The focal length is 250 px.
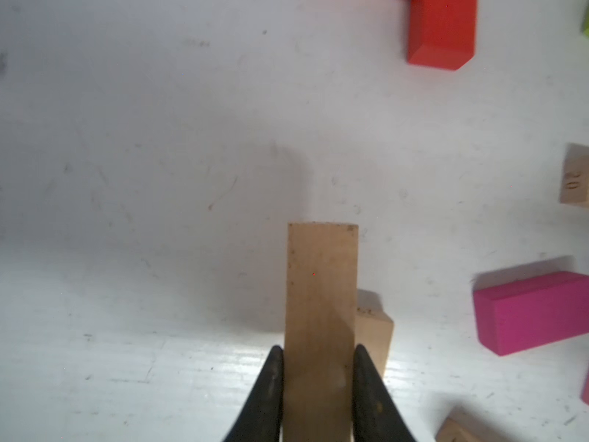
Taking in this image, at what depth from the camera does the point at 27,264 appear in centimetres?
12.6

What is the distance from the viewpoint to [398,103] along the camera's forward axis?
12.6 centimetres

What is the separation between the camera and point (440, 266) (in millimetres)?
130

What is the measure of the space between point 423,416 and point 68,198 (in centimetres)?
20.9

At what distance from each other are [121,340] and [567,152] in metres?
0.258

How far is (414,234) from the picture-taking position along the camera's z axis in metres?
0.129

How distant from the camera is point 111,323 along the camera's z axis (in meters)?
0.127

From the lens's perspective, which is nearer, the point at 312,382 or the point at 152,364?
the point at 312,382

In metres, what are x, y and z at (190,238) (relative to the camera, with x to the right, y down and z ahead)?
(-0.050, 0.008, 0.127)

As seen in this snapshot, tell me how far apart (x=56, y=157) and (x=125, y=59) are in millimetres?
53

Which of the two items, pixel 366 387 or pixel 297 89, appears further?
pixel 297 89

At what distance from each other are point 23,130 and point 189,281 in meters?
0.098

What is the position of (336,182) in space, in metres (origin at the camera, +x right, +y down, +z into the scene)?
(0.022, -0.019, 0.127)

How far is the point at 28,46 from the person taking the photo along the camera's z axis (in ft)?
0.403

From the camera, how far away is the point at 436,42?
11.1cm

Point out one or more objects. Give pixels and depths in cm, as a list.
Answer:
- long plain tan wooden brick (322,276): 8.2 cm

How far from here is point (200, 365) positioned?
130 mm

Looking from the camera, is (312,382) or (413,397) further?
(413,397)
